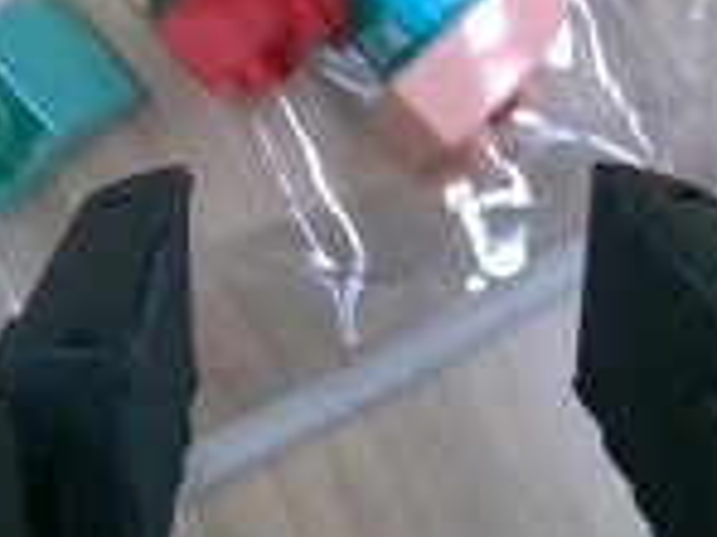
distance camera point (331, 74)
Options: 11.4cm | 24.8cm | 16.8cm
24.8cm
From point (675, 442), how far is point (545, 273)?
Options: 7.7cm | 1.6cm | 3.5cm | 16.7cm
16.7cm
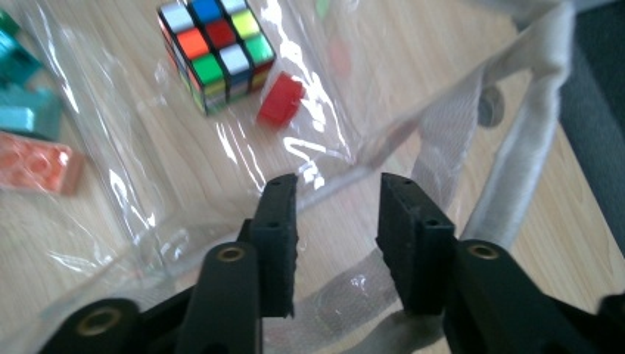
distance camera point (333, 173)
Options: 18.1cm | 41.9cm | 27.5cm | 63.8cm
27.5cm
From point (333, 173), how far is point (382, 136)?
Options: 26.1cm | 5.9cm | 12.5cm | 2.8cm
5.9cm
